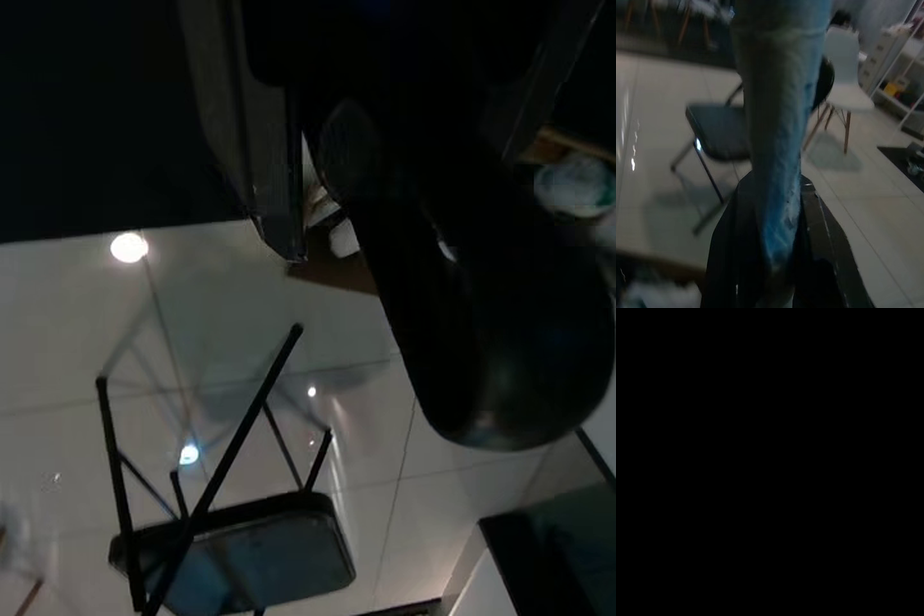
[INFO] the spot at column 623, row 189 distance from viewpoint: 97.4 cm
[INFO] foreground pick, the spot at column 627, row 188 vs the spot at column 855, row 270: The spot at column 855, row 270
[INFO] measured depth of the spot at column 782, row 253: 6.5 cm
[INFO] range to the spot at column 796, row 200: 6.5 cm
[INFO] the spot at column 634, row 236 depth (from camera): 84.5 cm
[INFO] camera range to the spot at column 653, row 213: 93.6 cm
